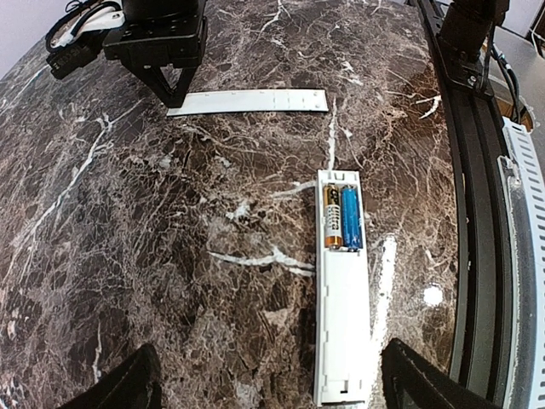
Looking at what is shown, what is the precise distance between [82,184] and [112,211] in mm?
51

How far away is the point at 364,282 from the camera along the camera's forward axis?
6.33 inches

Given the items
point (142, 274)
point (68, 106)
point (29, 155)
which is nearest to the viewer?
point (142, 274)

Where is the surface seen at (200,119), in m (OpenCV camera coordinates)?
(-0.059, -0.079, 0.255)

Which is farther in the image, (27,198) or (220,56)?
(220,56)

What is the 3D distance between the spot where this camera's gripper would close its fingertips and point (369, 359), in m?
0.079

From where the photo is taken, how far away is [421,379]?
6.3 cm

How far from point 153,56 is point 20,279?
0.215 m

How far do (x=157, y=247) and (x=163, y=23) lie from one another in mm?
158

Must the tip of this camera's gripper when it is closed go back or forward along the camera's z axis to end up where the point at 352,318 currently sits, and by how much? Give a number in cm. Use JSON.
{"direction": "forward", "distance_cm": 5.9}

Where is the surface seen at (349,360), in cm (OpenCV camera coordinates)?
(4.6, 8.5, 14.0)

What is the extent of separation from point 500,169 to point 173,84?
13.58 inches

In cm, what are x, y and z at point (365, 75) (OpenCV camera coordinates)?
(10.8, -14.0, 28.1)

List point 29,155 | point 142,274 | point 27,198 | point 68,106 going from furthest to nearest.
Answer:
point 68,106
point 29,155
point 27,198
point 142,274

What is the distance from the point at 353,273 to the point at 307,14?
361 mm

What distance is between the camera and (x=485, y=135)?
241 mm

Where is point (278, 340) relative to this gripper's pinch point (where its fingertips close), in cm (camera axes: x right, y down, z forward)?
(0.5, 2.9, 7.6)

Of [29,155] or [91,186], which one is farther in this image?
[29,155]

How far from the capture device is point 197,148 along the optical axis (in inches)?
9.42

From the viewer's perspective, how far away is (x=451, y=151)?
0.760 feet

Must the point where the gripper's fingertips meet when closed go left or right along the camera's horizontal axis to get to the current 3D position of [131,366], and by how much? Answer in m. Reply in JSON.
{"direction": "left", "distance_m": 0.043}

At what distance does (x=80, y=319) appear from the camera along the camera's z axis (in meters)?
0.173

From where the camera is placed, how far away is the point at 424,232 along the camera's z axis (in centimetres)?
19.7

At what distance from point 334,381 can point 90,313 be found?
0.555 ft

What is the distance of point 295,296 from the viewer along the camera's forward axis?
0.594 ft

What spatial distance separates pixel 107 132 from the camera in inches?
10.04
